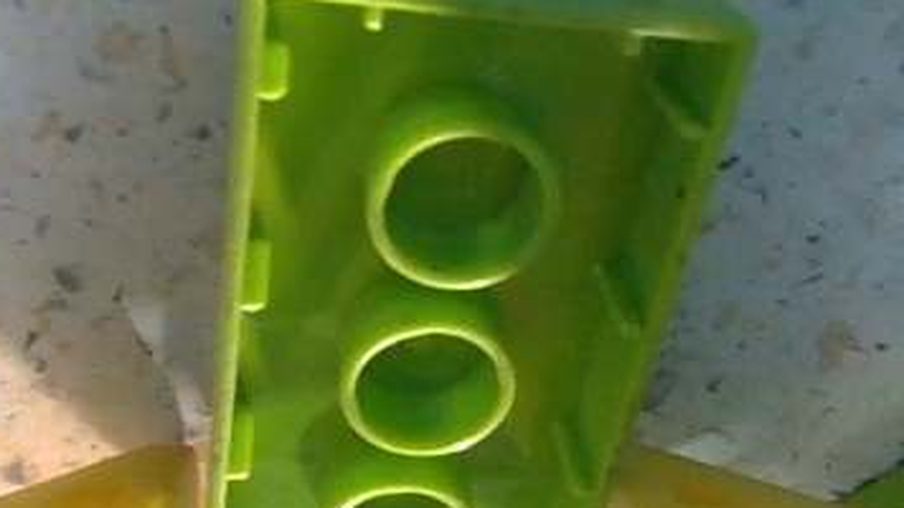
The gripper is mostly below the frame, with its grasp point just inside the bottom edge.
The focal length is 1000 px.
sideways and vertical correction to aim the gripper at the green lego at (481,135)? Aiming the tool tip at the green lego at (481,135) without moving forward requires 6 mm right and 42 mm up.
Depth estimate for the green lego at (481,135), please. The distance from the camera to the green lego at (481,135) is 68 mm.
